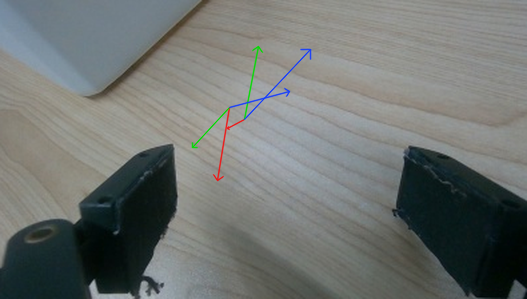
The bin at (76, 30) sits 15.0 centimeters from the camera.
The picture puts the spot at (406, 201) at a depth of 9.1 centimeters.
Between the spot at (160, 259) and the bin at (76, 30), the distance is 12.6 centimeters.
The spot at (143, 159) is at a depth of 8.3 centimeters.
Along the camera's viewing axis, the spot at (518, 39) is 13.6 centimeters out.
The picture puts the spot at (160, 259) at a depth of 11.7 centimeters.
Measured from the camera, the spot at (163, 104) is 16.5 centimeters away.
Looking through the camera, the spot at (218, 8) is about 20.6 centimeters away.
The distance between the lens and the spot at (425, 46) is 14.6 centimeters.
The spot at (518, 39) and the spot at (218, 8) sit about 17.3 centimeters from each other.
